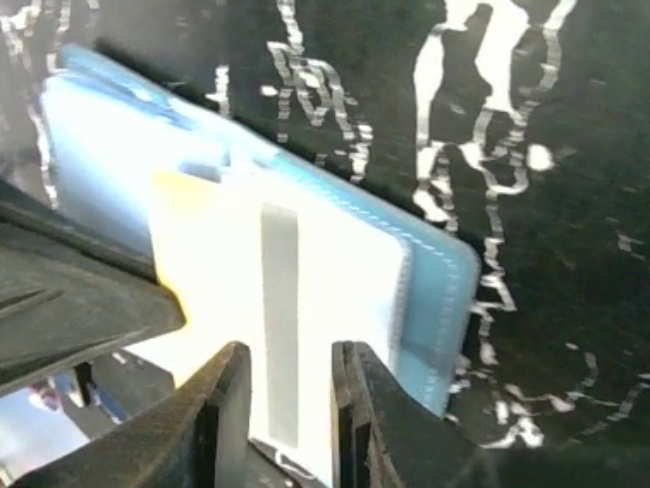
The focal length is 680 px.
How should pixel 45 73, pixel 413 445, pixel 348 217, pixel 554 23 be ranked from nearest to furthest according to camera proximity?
pixel 413 445 < pixel 554 23 < pixel 348 217 < pixel 45 73

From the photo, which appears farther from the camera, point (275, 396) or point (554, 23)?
point (275, 396)

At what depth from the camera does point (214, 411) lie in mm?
101

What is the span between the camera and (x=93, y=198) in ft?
0.689

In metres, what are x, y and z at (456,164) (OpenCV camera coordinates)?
(0.026, -0.015, 0.132)

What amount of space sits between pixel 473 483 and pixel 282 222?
0.129 m

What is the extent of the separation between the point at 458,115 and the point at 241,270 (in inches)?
3.05

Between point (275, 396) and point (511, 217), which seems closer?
point (511, 217)

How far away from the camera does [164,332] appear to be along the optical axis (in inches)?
8.00

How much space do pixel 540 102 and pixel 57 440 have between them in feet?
1.560

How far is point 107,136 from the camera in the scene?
193mm

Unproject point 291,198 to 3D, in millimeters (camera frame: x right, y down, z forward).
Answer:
(-8, -11, 162)

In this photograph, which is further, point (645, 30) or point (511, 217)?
point (511, 217)

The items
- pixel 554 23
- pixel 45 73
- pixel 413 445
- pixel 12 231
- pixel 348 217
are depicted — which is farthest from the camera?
pixel 45 73

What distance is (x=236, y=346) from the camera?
0.137 m

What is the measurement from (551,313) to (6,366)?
6.16 inches

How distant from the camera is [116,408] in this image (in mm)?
357

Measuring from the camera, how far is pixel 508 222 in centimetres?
12.8

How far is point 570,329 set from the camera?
0.127 metres

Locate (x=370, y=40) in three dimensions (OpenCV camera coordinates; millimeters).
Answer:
(9, -40, 136)

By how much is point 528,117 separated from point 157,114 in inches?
4.19

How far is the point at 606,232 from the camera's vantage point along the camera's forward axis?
0.115 m

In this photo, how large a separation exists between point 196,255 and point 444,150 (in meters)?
0.081
